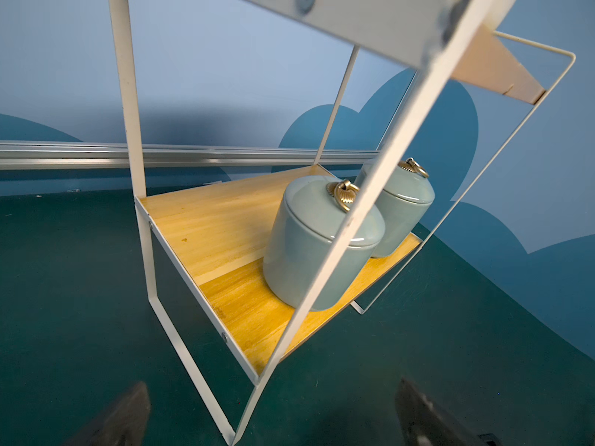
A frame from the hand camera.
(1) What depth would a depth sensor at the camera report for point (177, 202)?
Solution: 247 mm.
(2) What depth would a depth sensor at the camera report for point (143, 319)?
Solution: 297 mm.
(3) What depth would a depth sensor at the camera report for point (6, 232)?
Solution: 313 mm.
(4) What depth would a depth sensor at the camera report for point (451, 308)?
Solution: 532 mm.
